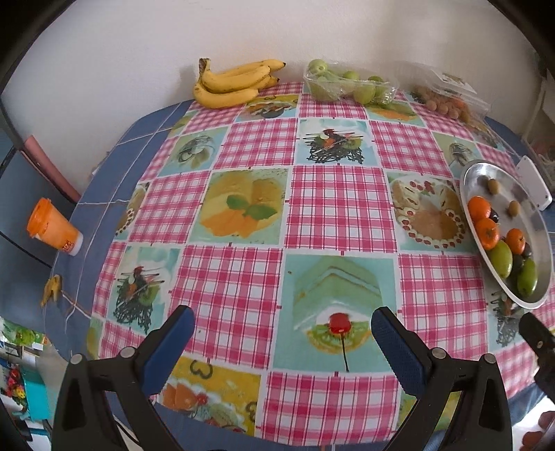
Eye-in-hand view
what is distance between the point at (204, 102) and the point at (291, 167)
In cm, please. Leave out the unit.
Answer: 30.6
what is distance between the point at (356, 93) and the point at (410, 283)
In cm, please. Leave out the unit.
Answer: 33.7
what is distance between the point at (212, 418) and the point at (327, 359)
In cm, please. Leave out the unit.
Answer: 12.8
